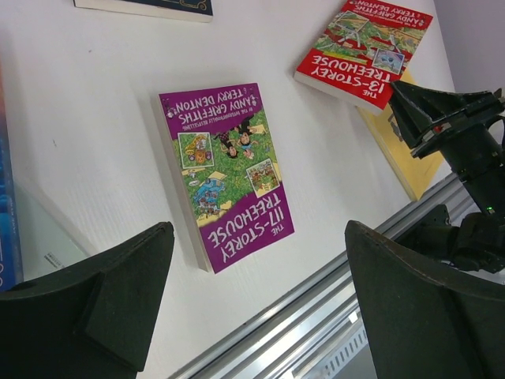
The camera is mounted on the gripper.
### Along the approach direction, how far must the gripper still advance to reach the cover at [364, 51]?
348 mm.

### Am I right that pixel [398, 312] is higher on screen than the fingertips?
No.

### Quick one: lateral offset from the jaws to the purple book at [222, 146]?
Left 42 mm.

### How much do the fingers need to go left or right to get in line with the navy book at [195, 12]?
Left 74 mm.

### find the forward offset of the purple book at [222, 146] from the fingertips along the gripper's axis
181 mm.

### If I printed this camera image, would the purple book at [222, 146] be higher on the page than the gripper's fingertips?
Yes.

